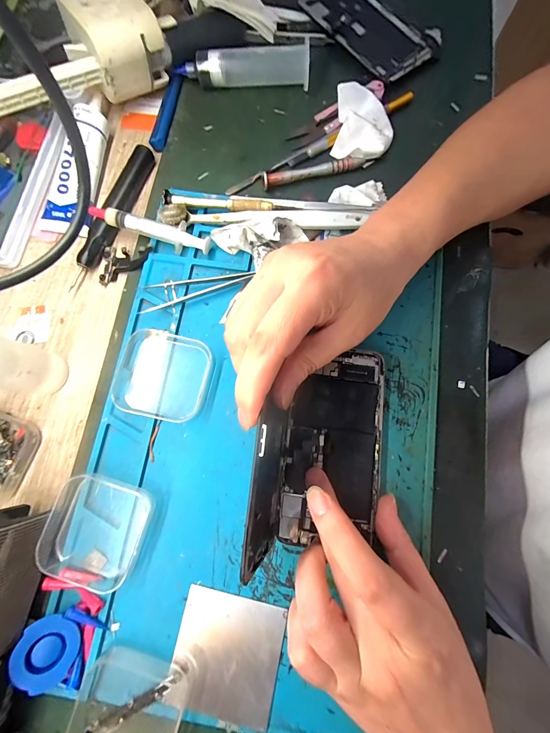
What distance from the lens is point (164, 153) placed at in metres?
0.280

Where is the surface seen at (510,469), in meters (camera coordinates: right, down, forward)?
(0.214, 0.094, 0.267)

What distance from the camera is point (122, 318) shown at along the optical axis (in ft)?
0.788

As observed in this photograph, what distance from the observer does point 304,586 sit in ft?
0.499

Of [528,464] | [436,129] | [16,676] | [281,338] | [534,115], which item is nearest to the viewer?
[281,338]

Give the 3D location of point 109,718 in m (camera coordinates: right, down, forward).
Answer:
(-0.103, 0.220, 0.183)

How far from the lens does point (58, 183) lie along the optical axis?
25.8 cm

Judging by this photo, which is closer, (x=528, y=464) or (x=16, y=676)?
(x=16, y=676)

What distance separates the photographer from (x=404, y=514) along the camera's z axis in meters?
0.206

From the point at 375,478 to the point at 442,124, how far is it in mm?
330

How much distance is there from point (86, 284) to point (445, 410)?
12.35 inches

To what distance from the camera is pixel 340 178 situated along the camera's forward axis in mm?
267

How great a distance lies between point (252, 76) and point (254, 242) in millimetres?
189

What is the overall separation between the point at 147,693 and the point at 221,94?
49.0 cm

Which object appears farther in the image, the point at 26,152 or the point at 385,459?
the point at 26,152

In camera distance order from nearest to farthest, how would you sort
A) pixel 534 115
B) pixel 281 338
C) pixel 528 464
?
1. pixel 281 338
2. pixel 534 115
3. pixel 528 464

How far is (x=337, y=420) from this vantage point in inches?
8.54

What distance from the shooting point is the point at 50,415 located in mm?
234

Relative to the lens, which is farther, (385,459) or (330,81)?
(330,81)

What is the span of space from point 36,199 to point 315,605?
1.213 feet

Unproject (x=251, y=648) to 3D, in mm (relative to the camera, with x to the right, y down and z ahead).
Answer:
(-15, 184, 191)

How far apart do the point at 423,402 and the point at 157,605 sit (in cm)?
23.6

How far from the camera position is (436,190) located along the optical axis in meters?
0.192
